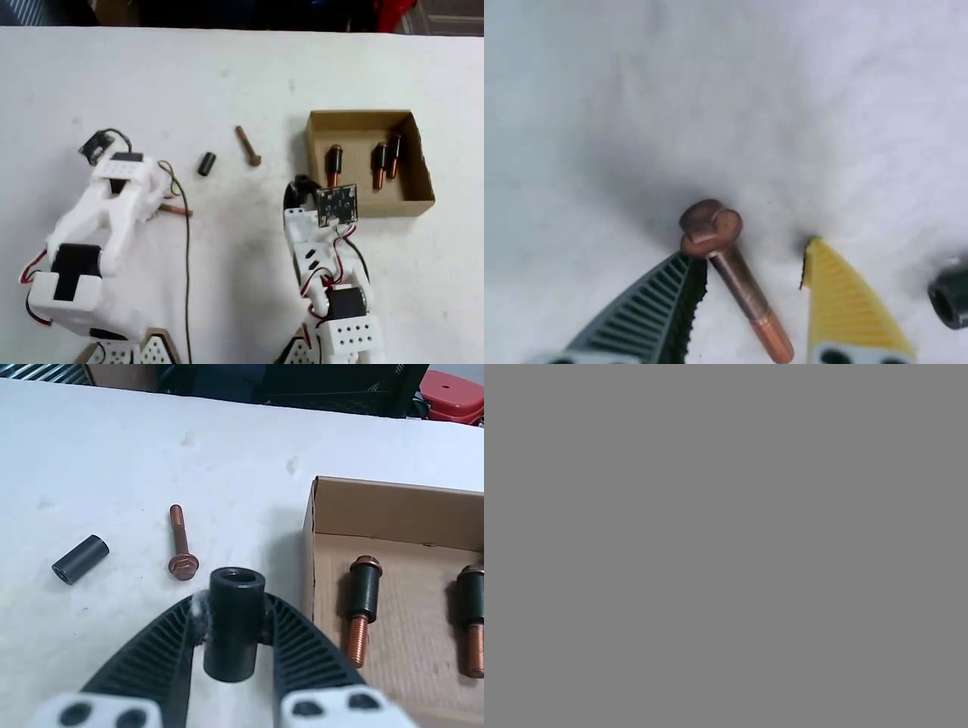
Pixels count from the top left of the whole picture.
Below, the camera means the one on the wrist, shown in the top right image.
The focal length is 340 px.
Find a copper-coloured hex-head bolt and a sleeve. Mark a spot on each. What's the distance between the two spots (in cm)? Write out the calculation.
Copper-coloured hex-head bolt: pixel (737, 283), depth ~ 11.5 cm
Sleeve: pixel (952, 299), depth ~ 12.7 cm
Offset across the image ~ 8.1 cm
Depth offset = 12.7 - 11.5 = 1.2 cm
Straight-line distance = sqrt(offset across the image**2 + depth offset**2) = sqrt(8.1**2 + 1.2**2) = 8.2 cm
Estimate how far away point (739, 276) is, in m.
0.115
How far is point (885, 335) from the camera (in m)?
0.079
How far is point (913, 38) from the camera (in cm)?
10.4
